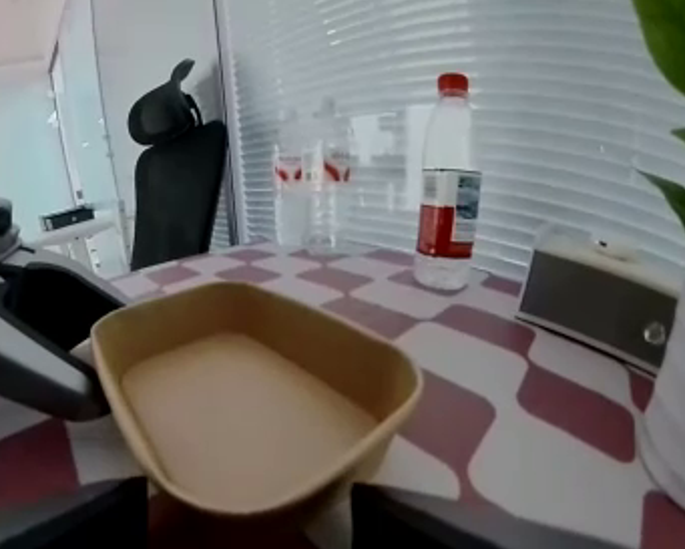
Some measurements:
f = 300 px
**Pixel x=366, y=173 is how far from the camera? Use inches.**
22.3 in

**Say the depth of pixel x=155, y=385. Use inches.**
5.8 in

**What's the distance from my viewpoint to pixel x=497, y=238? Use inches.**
18.0 in

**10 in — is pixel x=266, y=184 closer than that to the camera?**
no

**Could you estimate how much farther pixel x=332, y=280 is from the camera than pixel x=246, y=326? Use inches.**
6.3 in

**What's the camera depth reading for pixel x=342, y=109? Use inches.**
21.8 in

